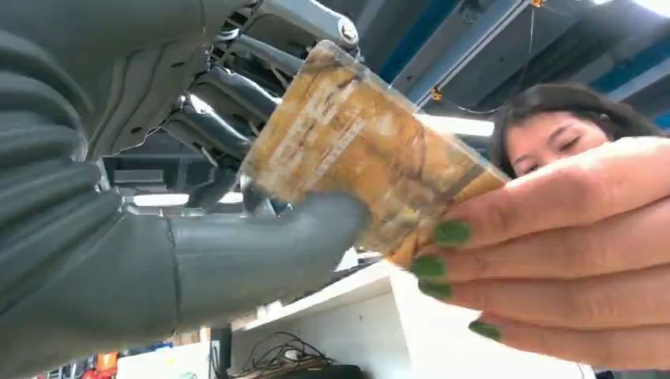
Q1. Find the distance between the point at x=438, y=316 and the camera. In centimeters, please. Reply in plain English.
A1. The depth of the point at x=438, y=316 is 29.5 cm.

Q2. I want to know how far the point at x=443, y=335 is from the camera. In centimeters, please. Reply in plain English.
A2. From the viewpoint of this photo, the point at x=443, y=335 is 28.8 cm away.

